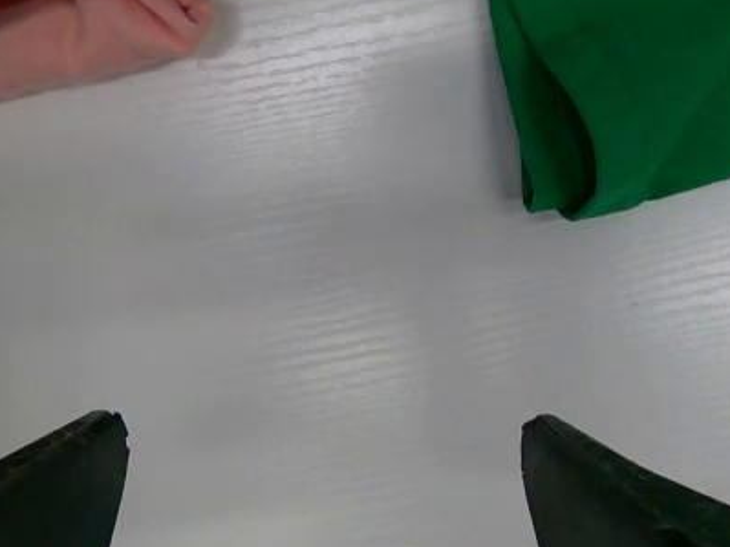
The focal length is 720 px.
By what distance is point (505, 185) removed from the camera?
9.28 inches

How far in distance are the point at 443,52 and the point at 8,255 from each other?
0.535 feet

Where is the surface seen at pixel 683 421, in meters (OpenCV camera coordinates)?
(0.113, 0.053, 0.251)

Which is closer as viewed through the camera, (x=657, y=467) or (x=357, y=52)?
(x=357, y=52)

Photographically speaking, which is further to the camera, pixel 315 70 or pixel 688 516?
pixel 315 70

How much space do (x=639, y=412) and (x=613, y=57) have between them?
12.2cm

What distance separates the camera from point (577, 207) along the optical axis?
0.222 m

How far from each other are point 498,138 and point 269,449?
137 millimetres

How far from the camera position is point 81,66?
215 millimetres

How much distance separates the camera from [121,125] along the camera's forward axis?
0.238 meters

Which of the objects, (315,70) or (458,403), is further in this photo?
(458,403)

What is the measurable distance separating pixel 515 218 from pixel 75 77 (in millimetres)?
144

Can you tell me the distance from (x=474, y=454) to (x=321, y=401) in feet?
0.196

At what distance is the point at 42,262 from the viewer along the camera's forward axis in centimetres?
25.0

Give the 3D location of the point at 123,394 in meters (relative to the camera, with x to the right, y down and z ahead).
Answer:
(-0.090, 0.045, 0.261)

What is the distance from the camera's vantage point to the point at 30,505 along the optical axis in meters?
0.101

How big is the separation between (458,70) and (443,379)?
0.103m

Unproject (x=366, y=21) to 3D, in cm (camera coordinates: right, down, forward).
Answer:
(0.0, -7.6, 22.6)

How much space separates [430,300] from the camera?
0.246m

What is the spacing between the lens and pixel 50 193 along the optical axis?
0.244 m

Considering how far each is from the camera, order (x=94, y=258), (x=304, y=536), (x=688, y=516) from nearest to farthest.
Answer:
1. (x=688, y=516)
2. (x=94, y=258)
3. (x=304, y=536)

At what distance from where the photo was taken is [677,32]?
0.205m

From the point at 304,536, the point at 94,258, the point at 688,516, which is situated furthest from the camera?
the point at 304,536
